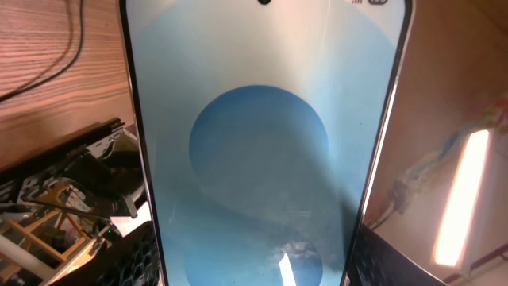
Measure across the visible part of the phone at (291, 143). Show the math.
Real span: about 6.9 cm
Edges: (140, 143), (381, 143)
Span in pixels = 381 - 140 = 241 px
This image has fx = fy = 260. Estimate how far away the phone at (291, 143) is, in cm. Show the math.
Depth = focal length * real span / span in pixels = 260 * 6.9 / 241 = 7.4 cm
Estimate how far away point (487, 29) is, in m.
0.663
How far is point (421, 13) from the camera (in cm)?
69.3
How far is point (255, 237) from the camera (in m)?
0.087
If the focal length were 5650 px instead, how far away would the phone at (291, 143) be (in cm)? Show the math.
Depth = focal length * real span / span in pixels = 5650 * 6.9 / 241 = 161.8 cm
